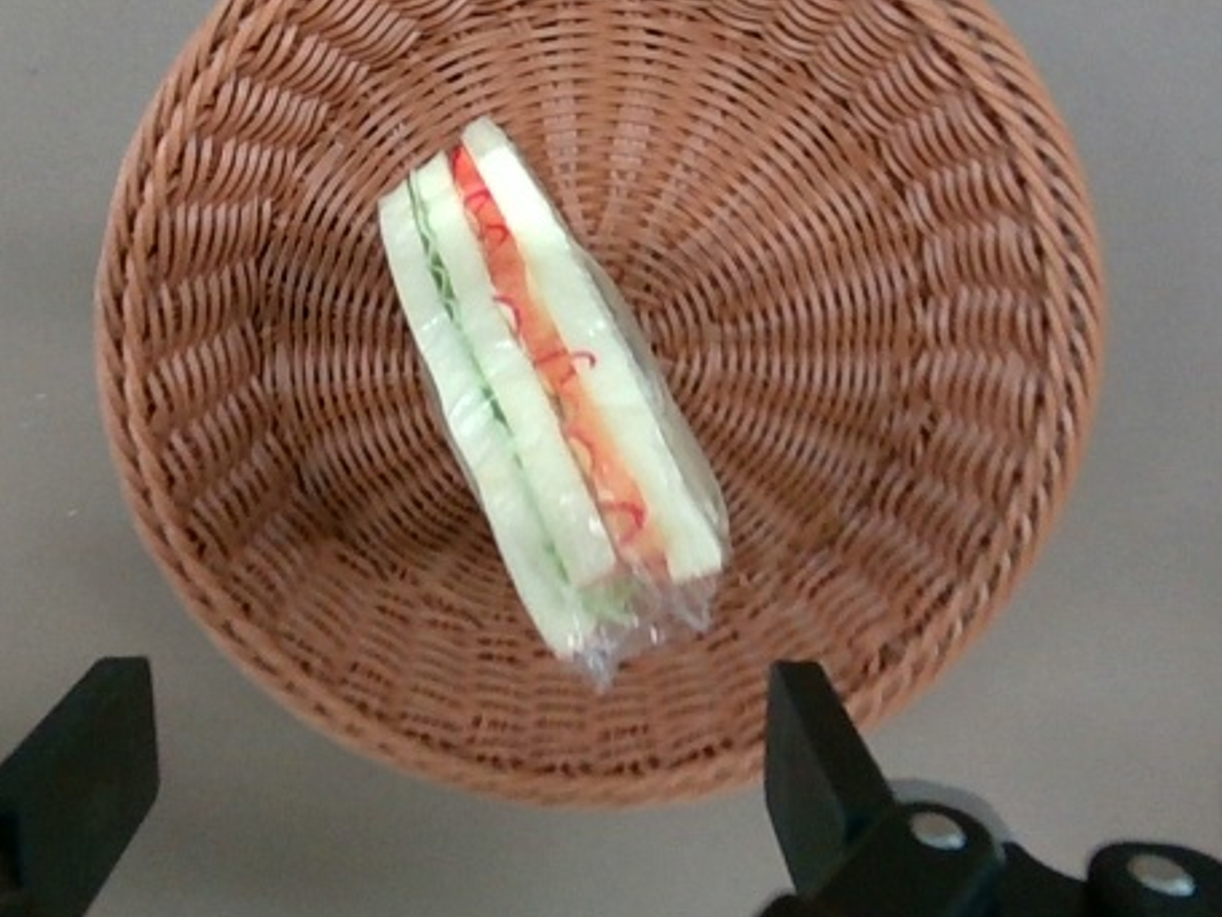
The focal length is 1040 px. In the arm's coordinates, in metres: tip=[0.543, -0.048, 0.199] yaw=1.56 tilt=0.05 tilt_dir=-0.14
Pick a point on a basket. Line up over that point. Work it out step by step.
Basket: at (888, 197)
Where the gripper would land: (496, 474)
Offset right in the picture ~ 0.122 m
Offset up in the picture ~ 0.060 m
Picture right, in the arm's axes = (cos(yaw), sin(yaw)) = (cos(1.56), sin(1.56)) = (0.011, 1.000)
Picture up, in the arm's axes = (-sin(yaw), cos(yaw)) = (-1.000, 0.011)
Move = offset right * picture right + offset up * picture up = 0.122 * (0.011, 1.000) + 0.060 * (-1.000, 0.011) = (-0.059, 0.123) m
New position = tip + move = (0.543, -0.048) + (-0.059, 0.123) = (0.484, 0.075) m
Distance to move = sqrt((-0.059)**2 + 0.123**2) = 0.136 m
Lined up already (within 0.02 m)? 0.136 >= 0.02, so no
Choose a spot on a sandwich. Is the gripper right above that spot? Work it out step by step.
Sandwich: at (545, 379)
Where the gripper would land: (496, 474)
Offset right in the picture ~ 0.013 m
Offset up in the picture ~ 0.021 m
Picture right, in the arm's axes = (cos(yaw), sin(yaw)) = (cos(1.56), sin(1.56)) = (0.011, 1.000)
Picture up, in the arm's axes = (-sin(yaw), cos(yaw)) = (-1.000, 0.011)
Move = offset right * picture right + offset up * picture up = 0.013 * (0.011, 1.000) + 0.021 * (-1.000, 0.011) = (-0.021, 0.013) m
New position = tip + move = (0.543, -0.048) + (-0.021, 0.013) = (0.522, -0.035) m
Distance to move = sqrt((-0.021)**2 + 0.013**2) = 0.025 m
Lined up (within 0.02 m)? 0.025 >= 0.02, so no
